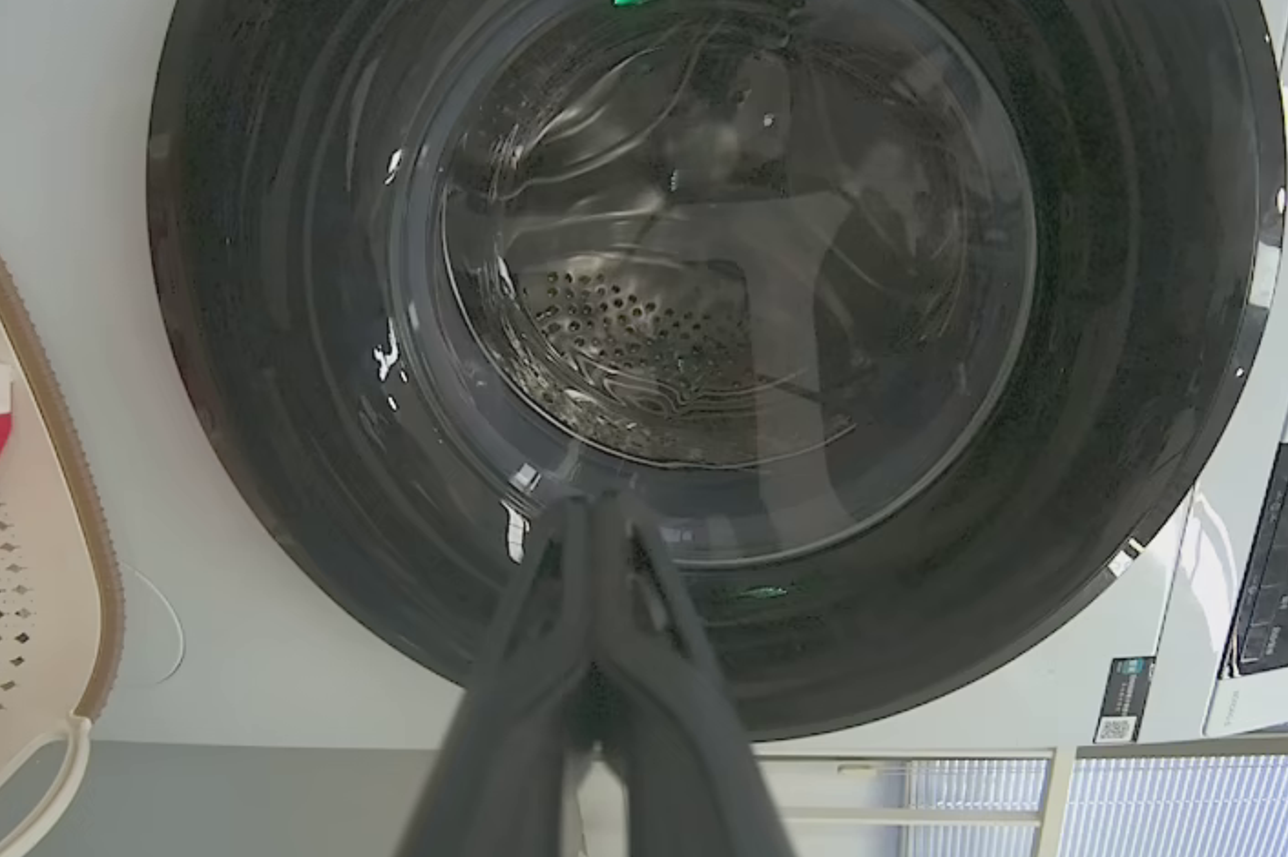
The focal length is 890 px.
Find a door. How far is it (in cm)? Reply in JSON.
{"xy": [274, 183], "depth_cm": 35.4}
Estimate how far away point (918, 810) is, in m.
1.555
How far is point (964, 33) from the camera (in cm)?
32.9
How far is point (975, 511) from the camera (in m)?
0.394
